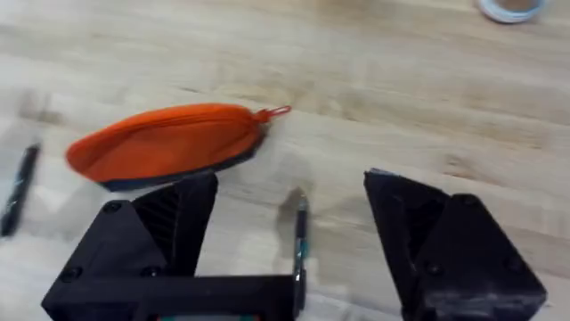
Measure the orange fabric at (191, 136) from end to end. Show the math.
Actual size ≈ 22.3 cm
Edges: (68, 160), (260, 124)
Size in pixels = √((260 - 68)² + (160 - 124)²) = 195 px
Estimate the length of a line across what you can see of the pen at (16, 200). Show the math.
Actual size ≈ 13.6 cm
Edges: (3, 237), (37, 143)
Size in pixels = √((37 - 3)² + (237 - 143)²) = 100 px
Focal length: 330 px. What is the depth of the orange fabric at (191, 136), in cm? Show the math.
Distance = focal length · actual size / size in pixels = 330 · 22.3 / 195 = 37.7 cm
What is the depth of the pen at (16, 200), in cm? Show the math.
Distance = focal length · actual size / size in pixels = 330 · 13.6 / 100 = 44.9 cm
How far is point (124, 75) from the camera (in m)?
0.477
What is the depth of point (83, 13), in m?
0.502
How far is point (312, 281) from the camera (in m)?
0.404
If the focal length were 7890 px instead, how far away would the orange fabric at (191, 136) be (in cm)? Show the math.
Distance = focal length · actual size / size in pixels = 7890 · 22.3 / 195 = 902.3 cm
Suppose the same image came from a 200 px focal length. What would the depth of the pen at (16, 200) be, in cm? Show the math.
Distance = focal length · actual size / size in pixels = 200 · 13.6 / 100 = 27.2 cm
